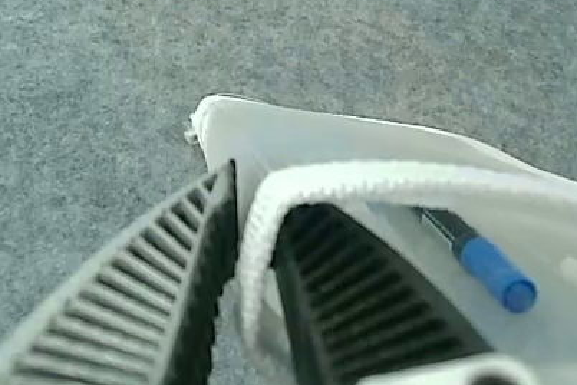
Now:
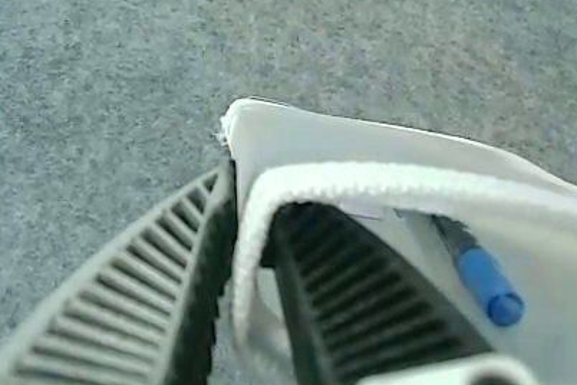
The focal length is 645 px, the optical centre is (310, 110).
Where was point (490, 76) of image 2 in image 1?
[398, 49]
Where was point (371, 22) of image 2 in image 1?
[274, 10]
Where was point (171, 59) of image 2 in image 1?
[74, 73]
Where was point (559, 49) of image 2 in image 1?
[462, 14]
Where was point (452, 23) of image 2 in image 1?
[356, 1]
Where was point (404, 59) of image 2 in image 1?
[311, 43]
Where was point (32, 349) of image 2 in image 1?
on the gripper
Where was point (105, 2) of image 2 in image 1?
out of view
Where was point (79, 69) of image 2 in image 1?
out of view
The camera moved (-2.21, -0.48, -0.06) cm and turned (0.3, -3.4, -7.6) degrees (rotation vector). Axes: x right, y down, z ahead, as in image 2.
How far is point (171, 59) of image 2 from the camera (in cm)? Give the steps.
Same point in image 1: (74, 73)
Lens distortion: small
Without the rotation = (74, 73) rotated by (-0.3, 3.4, 7.6) degrees = (123, 49)
Parallax in x = 123 - 171 = -48 px
Pixels from centre = 123 - 310 = -187 px
Depth = (focal length * move right - pixels from centre * move ahead) / parallax = (645 * (-2.21) - (-187) * (-0.06)) / (-48) = (-1425.45 - 11.22) / (-48) = -1436.67 / (-48) = 29.9 cm
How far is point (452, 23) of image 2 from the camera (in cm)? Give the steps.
Same point in image 1: (356, 1)
Lens distortion: small
Without the rotation = (356, 1) rotated by (-0.3, 3.4, 7.6) degrees = (408, 13)
Parallax in x = 408 - 452 = -44 px
Pixels from centre = 408 - 310 = 98 px
Depth = (focal length * move right - pixels from centre * move ahead) / parallax = (645 * (-2.21) - 98 * (-0.06)) / (-44) = (-1425.45 - (-5.88)) / (-44) = -1419.57 / (-44) = 32.3 cm
